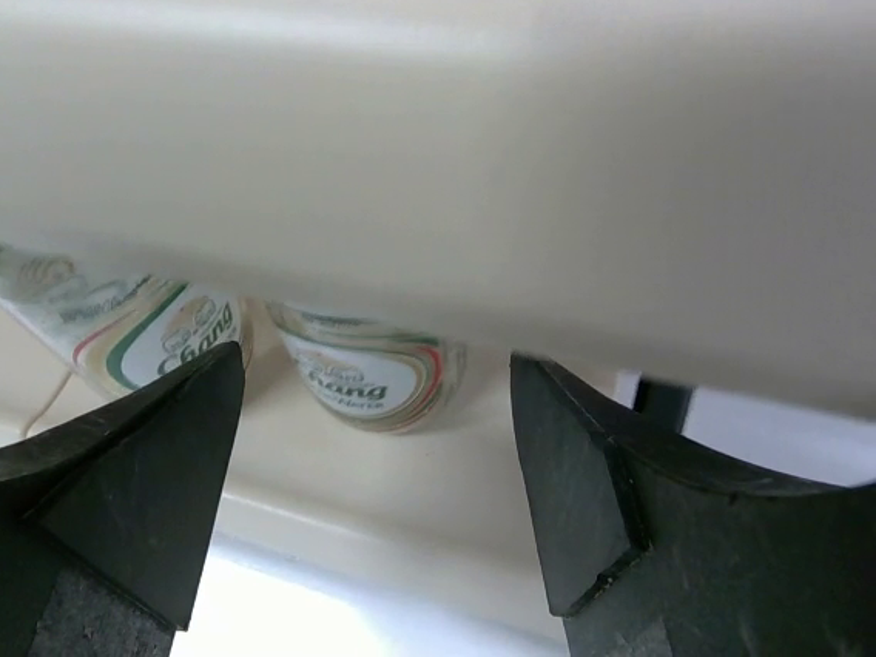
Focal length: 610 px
Q: how much further does the gripper need to advance to be level with the small bottle at (380, 375)
Use millimetres. Roughly is fine.
A: 15
